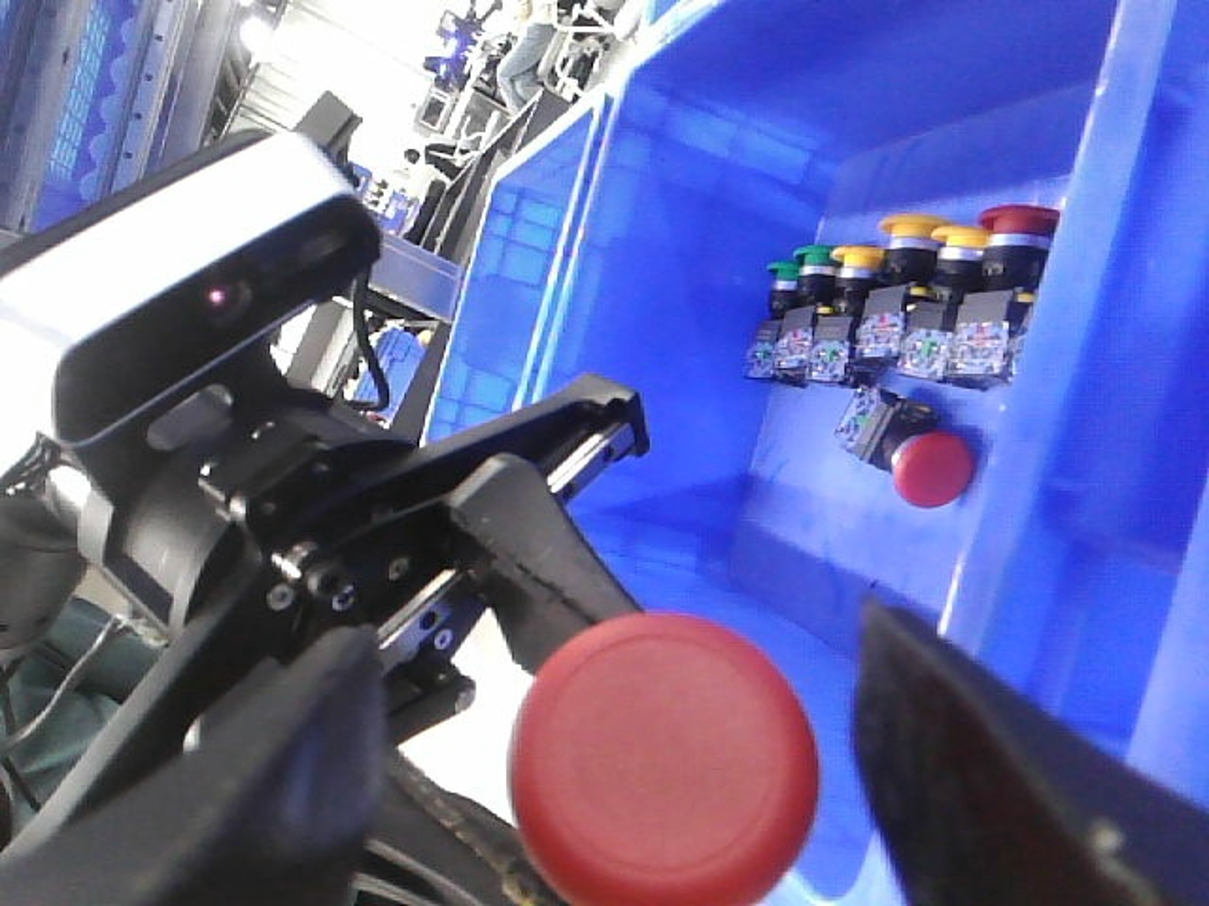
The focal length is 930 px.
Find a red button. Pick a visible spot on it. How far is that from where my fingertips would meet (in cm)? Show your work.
Where the fingertips would meet: at (623, 686), depth ~ 11.7 cm
Red button: at (665, 778), depth ~ 11.2 cm
Forward = object depth - fingertip depth = 11.2 - 11.7 = -0.5 cm
Right of the fingertips ~ 0.5 cm
Down from the fingertips ~ 1.0 cm
Straight-line distance = sqrt(forward**2 + right**2 + down**2) = sqrt((-0.5)**2 + 0.5**2 + 1.0**2) = 1.2 cm
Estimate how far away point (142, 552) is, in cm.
19.4
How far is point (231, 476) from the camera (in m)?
0.180
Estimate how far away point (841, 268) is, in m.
0.530
